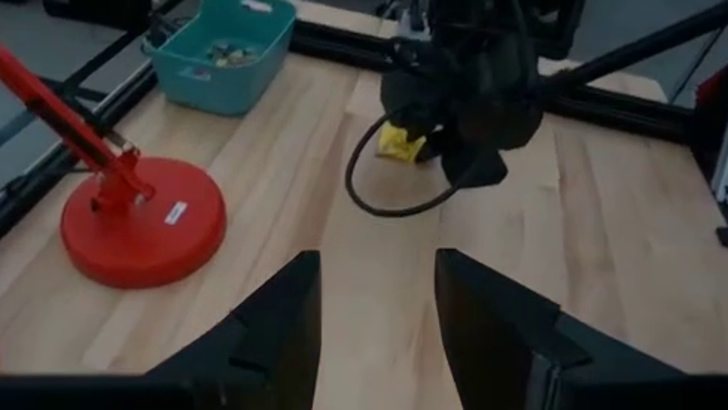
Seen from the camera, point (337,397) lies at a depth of 14.6in.
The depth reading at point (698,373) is 17.5in.
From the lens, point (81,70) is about 76.1in away.
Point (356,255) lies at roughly 18.5in from the camera.
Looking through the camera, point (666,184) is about 25.0in away.
